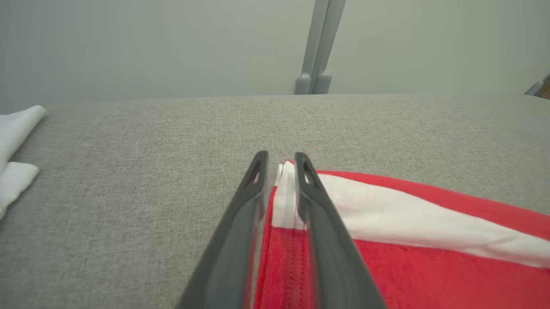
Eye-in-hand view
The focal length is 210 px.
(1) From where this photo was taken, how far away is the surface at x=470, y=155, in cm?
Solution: 18.3 centimetres.
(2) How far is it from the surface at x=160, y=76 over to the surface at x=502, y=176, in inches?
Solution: 21.2 inches.
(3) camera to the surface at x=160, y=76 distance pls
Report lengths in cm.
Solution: 43.7 centimetres.
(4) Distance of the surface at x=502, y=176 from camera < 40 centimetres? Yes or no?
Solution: Yes.
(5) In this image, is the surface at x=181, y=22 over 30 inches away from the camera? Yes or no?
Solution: No.
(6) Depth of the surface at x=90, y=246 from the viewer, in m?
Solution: 0.105 metres.
